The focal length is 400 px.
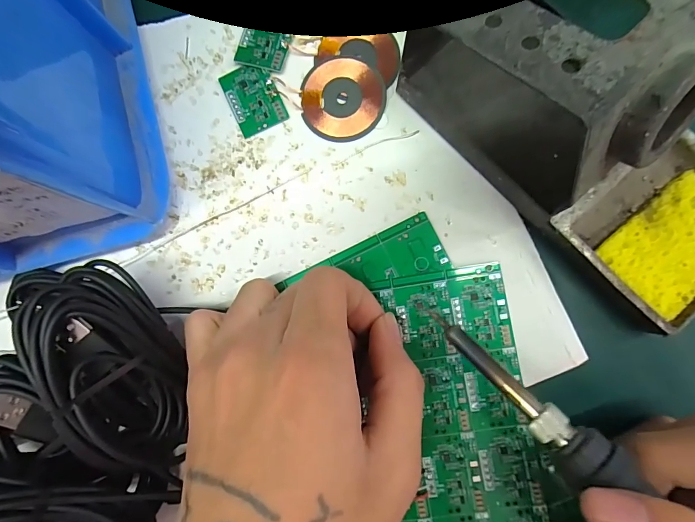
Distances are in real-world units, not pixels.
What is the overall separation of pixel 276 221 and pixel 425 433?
0.120m

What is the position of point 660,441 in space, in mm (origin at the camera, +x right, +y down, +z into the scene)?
(107, 61, 139)

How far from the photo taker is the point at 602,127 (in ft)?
0.411

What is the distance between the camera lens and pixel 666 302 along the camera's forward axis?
17.1 cm

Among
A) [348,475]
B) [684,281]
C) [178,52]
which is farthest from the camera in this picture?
[178,52]

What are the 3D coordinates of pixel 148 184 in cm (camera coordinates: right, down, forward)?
(-9.5, -3.6, 18.4)

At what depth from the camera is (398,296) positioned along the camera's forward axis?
0.185 m

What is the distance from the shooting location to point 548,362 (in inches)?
7.12

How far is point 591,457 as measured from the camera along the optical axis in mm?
134

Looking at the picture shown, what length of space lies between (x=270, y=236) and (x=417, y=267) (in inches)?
2.87

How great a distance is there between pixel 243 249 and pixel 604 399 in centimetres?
17.9

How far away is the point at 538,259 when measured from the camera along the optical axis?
0.187m

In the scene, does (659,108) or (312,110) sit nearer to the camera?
(659,108)

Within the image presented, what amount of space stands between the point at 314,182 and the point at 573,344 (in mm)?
141

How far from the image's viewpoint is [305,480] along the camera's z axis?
0.112m

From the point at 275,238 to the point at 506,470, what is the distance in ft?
0.487

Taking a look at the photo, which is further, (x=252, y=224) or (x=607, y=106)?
(x=252, y=224)

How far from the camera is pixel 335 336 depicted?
0.420ft

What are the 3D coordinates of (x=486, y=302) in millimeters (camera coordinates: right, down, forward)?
(63, 19, 183)

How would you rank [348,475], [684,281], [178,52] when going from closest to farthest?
[348,475], [684,281], [178,52]

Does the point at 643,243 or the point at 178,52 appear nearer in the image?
the point at 643,243

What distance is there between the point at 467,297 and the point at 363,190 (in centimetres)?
7.0

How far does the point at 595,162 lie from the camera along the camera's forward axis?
14.0cm
